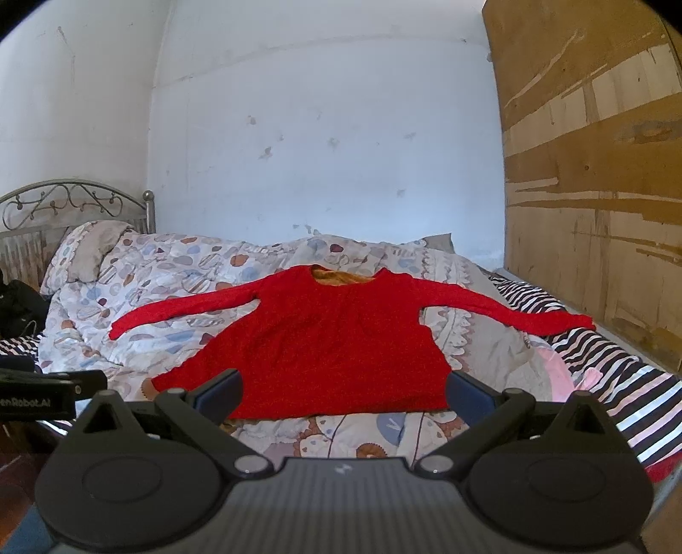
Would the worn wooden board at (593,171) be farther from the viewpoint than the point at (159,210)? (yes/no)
no
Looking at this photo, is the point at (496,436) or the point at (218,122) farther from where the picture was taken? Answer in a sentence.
Comparing how far the point at (496,436) and the point at (218,122) are from the camera, the farther is the point at (218,122).
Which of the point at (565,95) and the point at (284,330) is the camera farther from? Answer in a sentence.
Looking at the point at (565,95) and the point at (284,330), the one further back is the point at (565,95).
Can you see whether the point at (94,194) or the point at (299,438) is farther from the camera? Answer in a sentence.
When the point at (94,194) and the point at (299,438) are compared by camera distance, the farther is the point at (94,194).
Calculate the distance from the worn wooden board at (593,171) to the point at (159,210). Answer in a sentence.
The distance separating the worn wooden board at (593,171) and the point at (159,210) is roughly 245.5 cm.
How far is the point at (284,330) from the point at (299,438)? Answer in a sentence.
Between the point at (284,330) and the point at (299,438), the distance is 26.5 cm.
